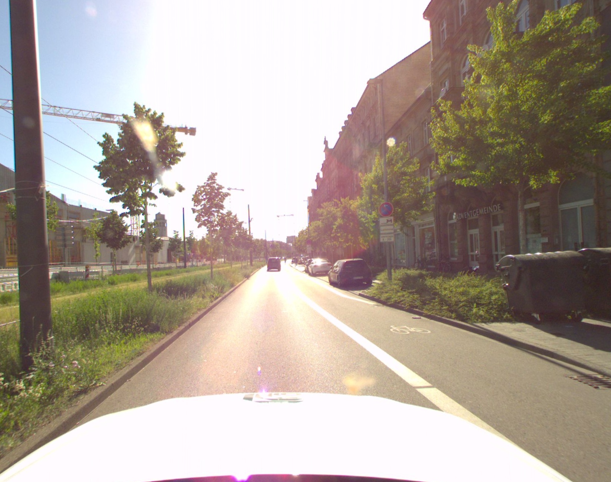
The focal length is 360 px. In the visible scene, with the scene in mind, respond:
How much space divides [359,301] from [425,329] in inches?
201

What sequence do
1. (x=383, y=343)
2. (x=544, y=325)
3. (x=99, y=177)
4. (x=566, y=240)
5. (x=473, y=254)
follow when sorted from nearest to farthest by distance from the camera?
(x=383, y=343), (x=544, y=325), (x=99, y=177), (x=566, y=240), (x=473, y=254)

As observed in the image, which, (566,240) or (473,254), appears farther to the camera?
(473,254)

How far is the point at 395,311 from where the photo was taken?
1058 cm

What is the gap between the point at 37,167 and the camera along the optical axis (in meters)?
4.34

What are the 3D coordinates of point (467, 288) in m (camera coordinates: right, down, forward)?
(4.04, 1.20, 9.56)

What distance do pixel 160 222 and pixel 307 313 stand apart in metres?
4.88

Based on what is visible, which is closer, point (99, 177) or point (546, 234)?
point (99, 177)

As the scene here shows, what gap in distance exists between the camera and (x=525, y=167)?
978 cm

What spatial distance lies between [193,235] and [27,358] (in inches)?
2204

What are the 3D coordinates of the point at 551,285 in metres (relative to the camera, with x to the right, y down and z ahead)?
(4.88, 0.90, 7.76)

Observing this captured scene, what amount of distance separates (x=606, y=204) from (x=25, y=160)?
52.8 ft

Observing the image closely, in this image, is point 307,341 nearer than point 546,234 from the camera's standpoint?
Yes

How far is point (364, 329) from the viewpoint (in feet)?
25.6

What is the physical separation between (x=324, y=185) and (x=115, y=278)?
5567 cm

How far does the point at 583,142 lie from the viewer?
919cm

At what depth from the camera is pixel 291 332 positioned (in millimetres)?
7447

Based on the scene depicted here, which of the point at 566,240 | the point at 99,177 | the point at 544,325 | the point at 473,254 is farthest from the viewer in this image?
the point at 473,254

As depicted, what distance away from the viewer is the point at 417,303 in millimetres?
10339

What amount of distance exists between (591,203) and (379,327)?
35.6ft

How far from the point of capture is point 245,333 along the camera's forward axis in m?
7.24

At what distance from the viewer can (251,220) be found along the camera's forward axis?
5414cm

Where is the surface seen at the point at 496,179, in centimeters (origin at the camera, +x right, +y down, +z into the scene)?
(505, -160, 1035)
